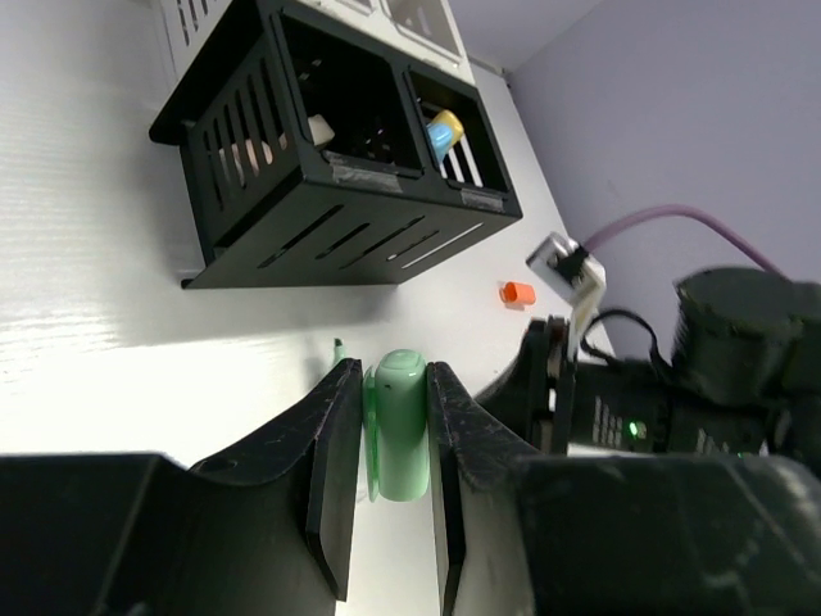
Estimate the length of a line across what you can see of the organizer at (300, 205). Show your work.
Physical size ~ 21.1 cm
Edge pixels: (176, 145), (494, 138)
Size in the image = sqrt((494 - 176)**2 + (145 - 138)**2) = 318 px
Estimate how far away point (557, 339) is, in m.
0.315
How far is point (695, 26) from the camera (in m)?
0.656
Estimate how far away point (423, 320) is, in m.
0.437
